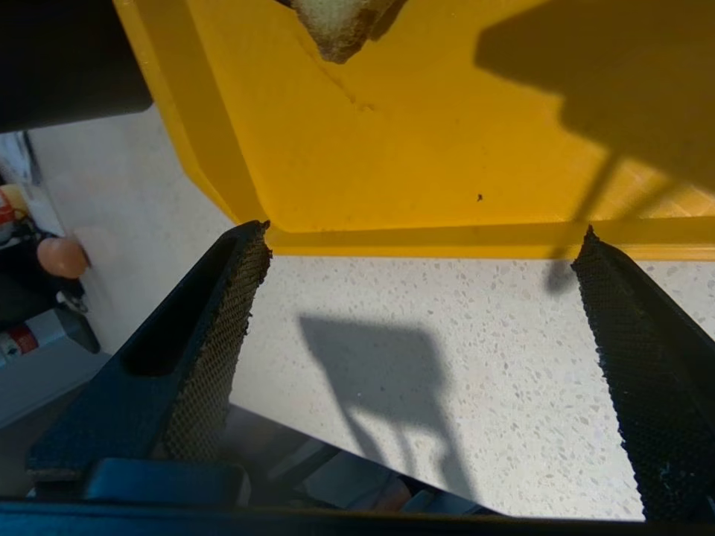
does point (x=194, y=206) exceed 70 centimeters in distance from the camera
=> no
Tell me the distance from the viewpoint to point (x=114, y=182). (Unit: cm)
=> 49
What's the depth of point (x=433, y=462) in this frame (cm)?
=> 34
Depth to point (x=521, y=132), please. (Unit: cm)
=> 19
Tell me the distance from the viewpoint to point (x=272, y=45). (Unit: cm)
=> 26
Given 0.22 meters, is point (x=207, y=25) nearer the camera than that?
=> no
